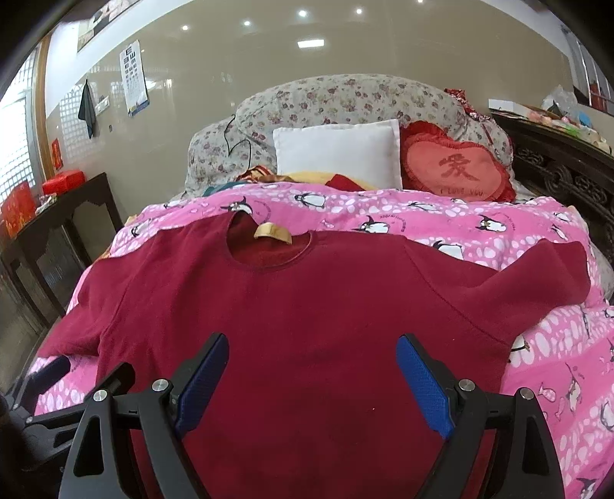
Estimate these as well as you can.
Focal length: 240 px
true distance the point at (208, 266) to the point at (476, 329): 9.4 inches
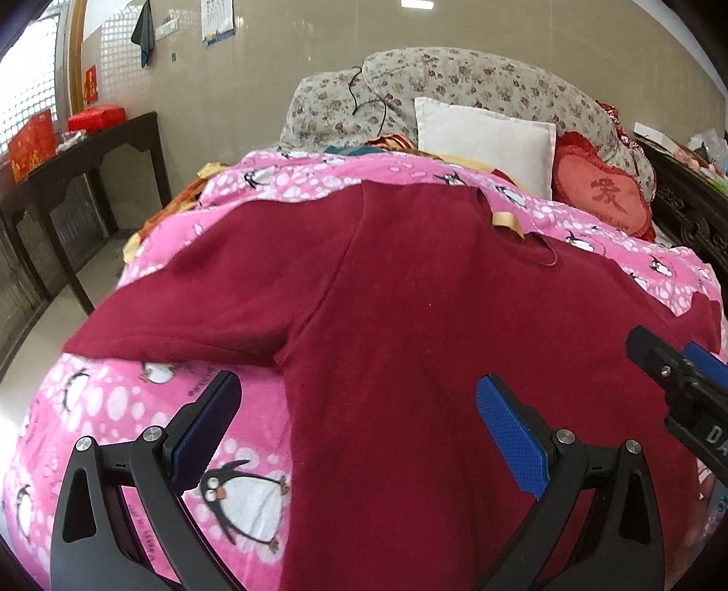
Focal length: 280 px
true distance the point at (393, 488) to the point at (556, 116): 38.4 inches
